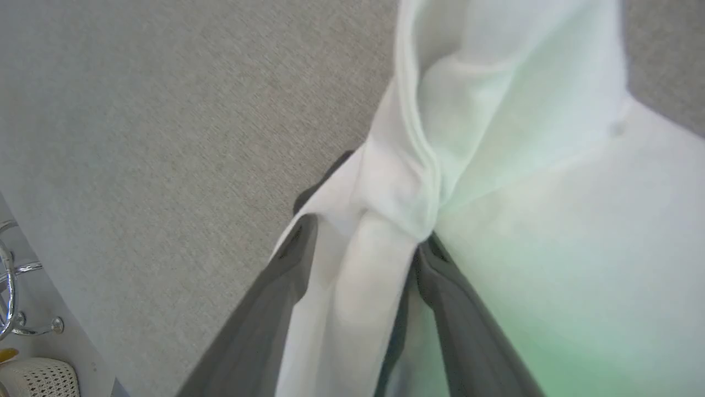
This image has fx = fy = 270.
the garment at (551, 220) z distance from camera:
10.4 centimetres
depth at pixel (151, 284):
14.7 centimetres
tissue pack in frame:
No
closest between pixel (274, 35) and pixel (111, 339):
Pixel (274, 35)
